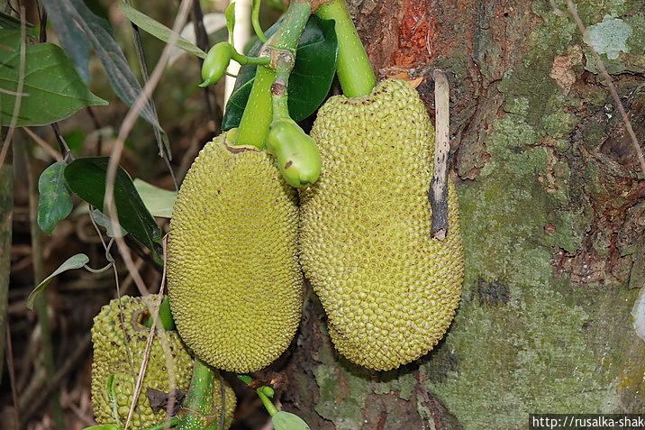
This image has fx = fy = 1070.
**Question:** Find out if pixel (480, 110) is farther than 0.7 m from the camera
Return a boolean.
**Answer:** true

